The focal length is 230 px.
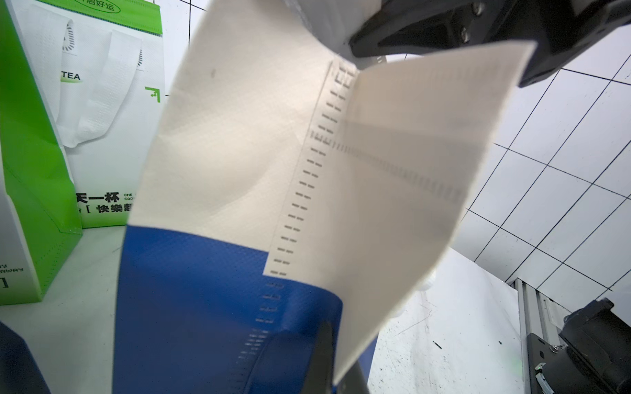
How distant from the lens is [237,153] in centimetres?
7.7

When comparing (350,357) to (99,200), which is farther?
(99,200)

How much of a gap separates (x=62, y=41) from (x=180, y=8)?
10.39 inches

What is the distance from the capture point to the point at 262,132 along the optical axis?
0.079m

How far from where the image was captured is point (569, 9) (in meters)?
0.095

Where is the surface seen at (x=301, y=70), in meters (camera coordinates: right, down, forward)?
(-0.004, -0.040, 0.078)

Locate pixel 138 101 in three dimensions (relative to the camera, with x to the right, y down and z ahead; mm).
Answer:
(-213, -108, 291)

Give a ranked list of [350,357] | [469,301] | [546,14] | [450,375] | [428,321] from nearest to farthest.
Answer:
[350,357] → [546,14] → [450,375] → [428,321] → [469,301]

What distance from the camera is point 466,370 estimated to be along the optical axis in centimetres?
31.2

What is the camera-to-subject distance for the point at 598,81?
0.420m

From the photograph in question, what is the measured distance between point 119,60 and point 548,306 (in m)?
0.861

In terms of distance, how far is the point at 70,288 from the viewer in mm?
257

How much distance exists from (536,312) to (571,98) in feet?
1.392

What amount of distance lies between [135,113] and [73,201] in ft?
0.391

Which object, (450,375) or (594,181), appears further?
(594,181)

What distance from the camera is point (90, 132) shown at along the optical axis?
27.2 cm

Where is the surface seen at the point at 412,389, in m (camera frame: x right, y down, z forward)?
(0.118, 0.216, 0.270)

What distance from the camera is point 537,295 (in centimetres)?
51.8

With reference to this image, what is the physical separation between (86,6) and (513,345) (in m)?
0.713

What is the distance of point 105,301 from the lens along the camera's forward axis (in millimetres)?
257

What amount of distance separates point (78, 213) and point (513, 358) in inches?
25.55

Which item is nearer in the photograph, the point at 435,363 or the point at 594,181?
the point at 435,363

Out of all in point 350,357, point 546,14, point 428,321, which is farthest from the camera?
point 428,321
